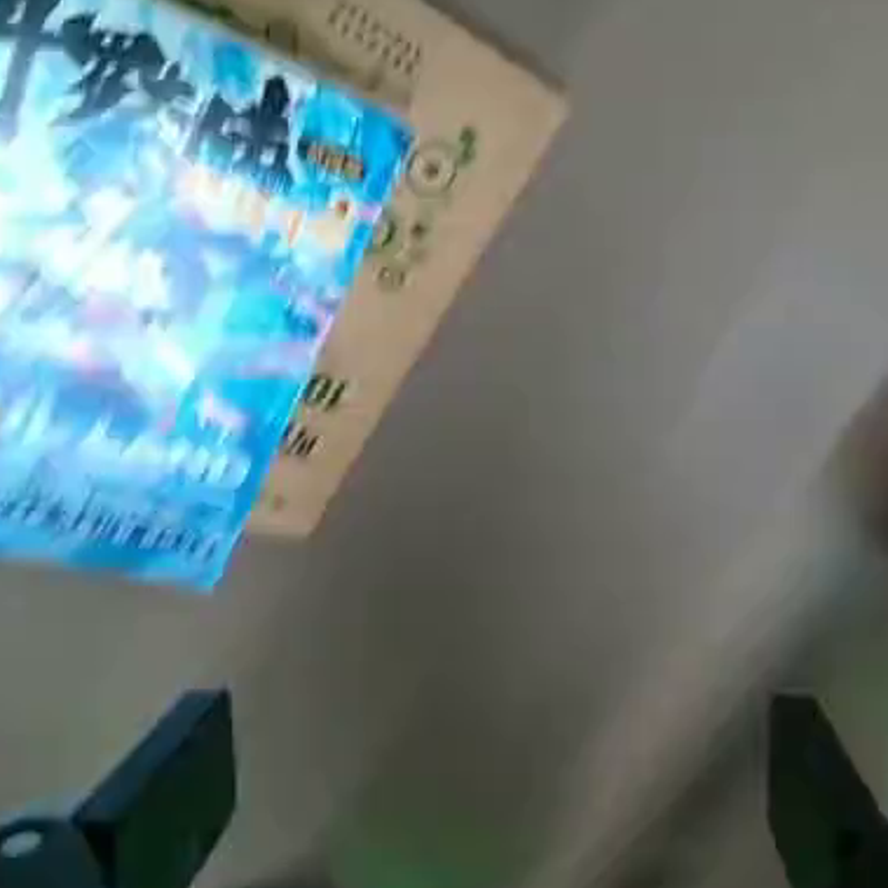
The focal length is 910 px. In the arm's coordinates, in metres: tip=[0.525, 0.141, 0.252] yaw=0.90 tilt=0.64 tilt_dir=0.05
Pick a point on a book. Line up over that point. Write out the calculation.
Book: pixel (120, 212)
Going straight down, the gripper lands at: (269, 251)
Offset right in the picture: about -0.043 m
Offset up in the picture: about 0.021 m
Picture right, in the arm's axes = (cos(yaw), sin(yaw)) = (cos(0.90), sin(0.90)) = (0.622, 0.783)
Picture up, in the arm's axes = (-sin(yaw), cos(yaw)) = (-0.783, 0.622)
Move = offset right * picture right + offset up * picture up = -0.043 * (0.622, 0.783) + 0.021 * (-0.783, 0.622) = (-0.043, -0.021) m
Target = tip + move = (0.525, 0.141) + (-0.043, -0.021) = (0.482, 0.120) m
Length of the move = sqrt((-0.043)^2 + (-0.021)^2) = 0.048 m
Lined up to begin with (within 0.02 m)? 0.048 >= 0.02, so no
